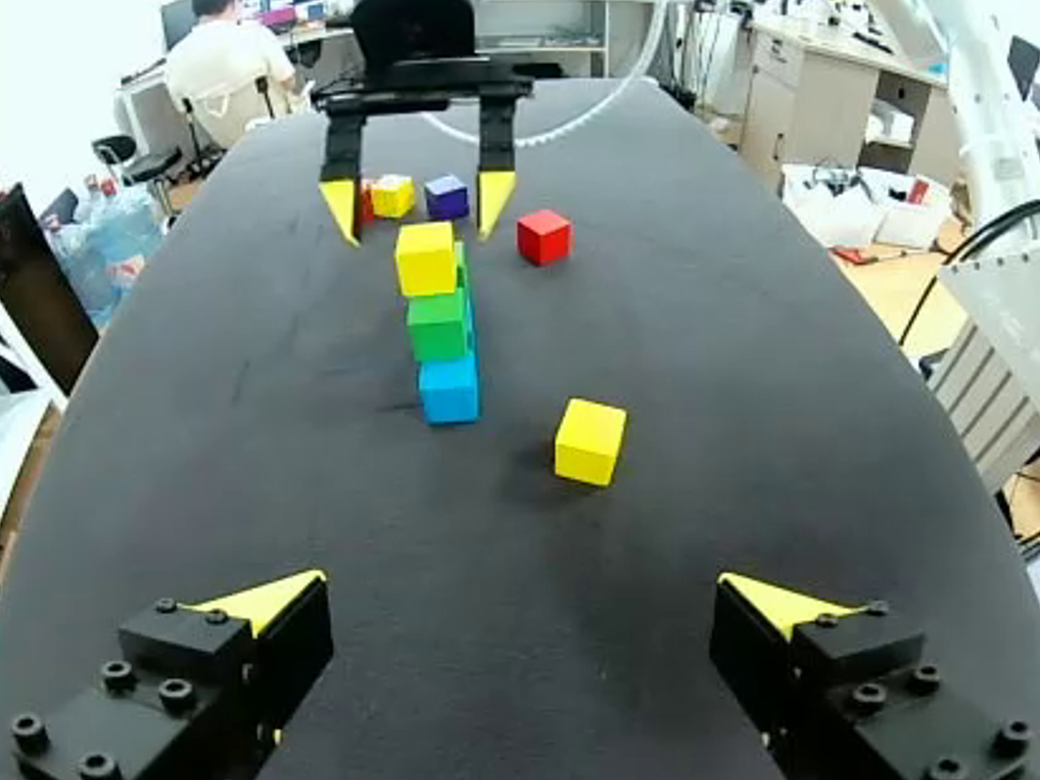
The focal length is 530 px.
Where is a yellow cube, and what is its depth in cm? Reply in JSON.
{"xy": [591, 427], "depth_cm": 27.0}
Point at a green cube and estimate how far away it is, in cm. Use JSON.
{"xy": [435, 319], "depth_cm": 28.5}
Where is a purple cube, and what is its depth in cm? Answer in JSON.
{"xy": [448, 193], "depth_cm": 44.8}
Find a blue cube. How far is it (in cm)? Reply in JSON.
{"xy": [448, 382], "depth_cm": 29.3}
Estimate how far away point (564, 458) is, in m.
0.273
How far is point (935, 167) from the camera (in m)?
1.765
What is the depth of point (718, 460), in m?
0.286
